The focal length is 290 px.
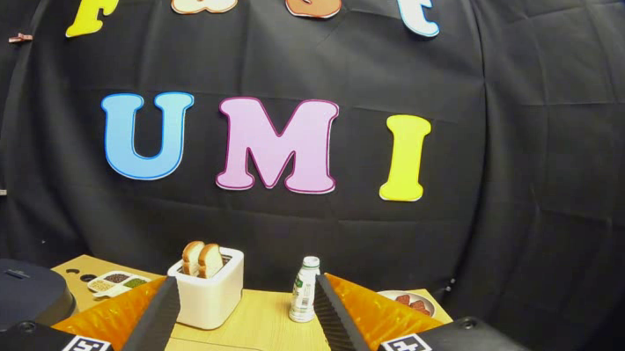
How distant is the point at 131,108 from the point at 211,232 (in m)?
0.539

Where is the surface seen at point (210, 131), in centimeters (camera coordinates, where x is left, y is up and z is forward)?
(31.3, 15.5, 82.5)

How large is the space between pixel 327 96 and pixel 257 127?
0.830 ft

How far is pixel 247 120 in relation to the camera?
2.763 feet

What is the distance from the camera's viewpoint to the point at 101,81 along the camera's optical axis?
730 mm

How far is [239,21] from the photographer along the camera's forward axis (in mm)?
815

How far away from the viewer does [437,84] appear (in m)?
0.933

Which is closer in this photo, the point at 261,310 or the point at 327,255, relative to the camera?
the point at 261,310

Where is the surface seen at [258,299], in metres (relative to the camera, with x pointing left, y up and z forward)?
(0.134, -0.404, 0.725)

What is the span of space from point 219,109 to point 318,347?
2.637 feet

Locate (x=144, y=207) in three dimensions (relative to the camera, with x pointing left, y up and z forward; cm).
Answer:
(54.1, -12.9, 80.4)

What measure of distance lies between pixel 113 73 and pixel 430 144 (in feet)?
3.784

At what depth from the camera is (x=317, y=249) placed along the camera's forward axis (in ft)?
2.968

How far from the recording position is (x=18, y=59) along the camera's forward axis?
514 mm

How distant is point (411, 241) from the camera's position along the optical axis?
3.126ft

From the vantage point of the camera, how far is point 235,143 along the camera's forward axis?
0.842 meters

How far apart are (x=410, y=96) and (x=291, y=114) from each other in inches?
16.93

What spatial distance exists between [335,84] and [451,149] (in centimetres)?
49.8

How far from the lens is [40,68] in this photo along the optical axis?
1.923ft

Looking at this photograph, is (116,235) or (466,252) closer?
(116,235)
